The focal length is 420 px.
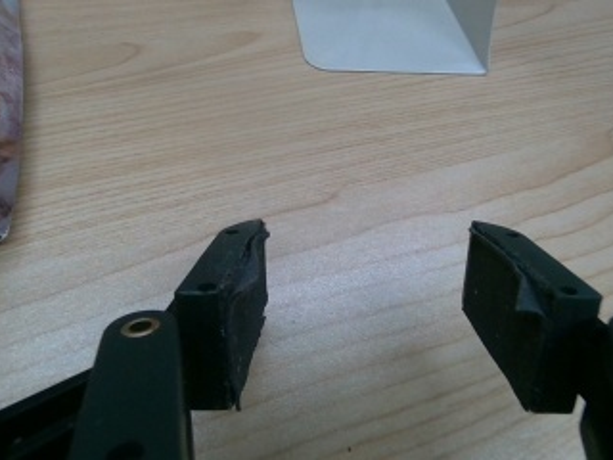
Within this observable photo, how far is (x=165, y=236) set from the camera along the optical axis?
12.5cm

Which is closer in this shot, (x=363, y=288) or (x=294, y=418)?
(x=294, y=418)

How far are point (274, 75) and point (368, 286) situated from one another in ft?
0.324

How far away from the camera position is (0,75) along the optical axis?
138 millimetres

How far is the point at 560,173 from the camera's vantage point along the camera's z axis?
0.159 m

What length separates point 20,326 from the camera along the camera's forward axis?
107 millimetres

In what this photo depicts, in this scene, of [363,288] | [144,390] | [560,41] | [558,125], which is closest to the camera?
[144,390]

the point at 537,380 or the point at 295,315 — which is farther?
the point at 295,315

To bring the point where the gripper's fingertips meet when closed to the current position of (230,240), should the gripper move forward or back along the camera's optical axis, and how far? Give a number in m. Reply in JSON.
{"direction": "back", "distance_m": 0.023}

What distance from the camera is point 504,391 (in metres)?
0.110

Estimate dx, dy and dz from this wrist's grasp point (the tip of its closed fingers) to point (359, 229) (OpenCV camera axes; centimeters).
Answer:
(0.2, -0.8, 2.1)

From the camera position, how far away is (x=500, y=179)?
0.505ft

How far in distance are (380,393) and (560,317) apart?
0.054m

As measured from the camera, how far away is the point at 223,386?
74 mm

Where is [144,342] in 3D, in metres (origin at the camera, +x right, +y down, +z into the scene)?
(-0.025, 0.017, 0.064)

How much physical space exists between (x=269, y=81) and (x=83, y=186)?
0.265 ft

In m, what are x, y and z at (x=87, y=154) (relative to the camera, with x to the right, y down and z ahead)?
(-0.071, -0.025, 0.139)

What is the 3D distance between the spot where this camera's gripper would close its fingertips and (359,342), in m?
0.023

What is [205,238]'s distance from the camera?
12.6 cm

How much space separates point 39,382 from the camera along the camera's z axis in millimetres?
100

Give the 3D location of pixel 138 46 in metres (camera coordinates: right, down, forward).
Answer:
(-0.068, -0.074, 0.172)

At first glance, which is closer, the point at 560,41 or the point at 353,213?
the point at 353,213

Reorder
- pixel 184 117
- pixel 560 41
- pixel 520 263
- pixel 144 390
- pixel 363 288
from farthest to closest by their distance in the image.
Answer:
pixel 560 41, pixel 184 117, pixel 363 288, pixel 520 263, pixel 144 390

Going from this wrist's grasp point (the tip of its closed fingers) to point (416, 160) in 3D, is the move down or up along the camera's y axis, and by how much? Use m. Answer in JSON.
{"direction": "up", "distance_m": 0.034}

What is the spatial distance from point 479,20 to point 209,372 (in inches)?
7.81

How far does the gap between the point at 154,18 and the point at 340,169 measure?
11.2 centimetres
